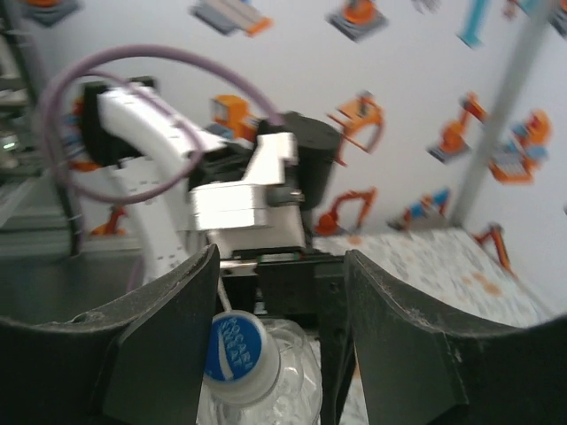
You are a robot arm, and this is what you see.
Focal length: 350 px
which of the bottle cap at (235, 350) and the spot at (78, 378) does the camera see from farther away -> The bottle cap at (235, 350)
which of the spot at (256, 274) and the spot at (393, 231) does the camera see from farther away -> The spot at (393, 231)
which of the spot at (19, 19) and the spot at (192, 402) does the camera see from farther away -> The spot at (19, 19)
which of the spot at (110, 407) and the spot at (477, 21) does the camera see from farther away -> The spot at (477, 21)
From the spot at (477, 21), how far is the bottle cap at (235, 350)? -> About 34.4 inches
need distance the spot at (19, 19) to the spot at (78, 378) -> About 29.7 inches
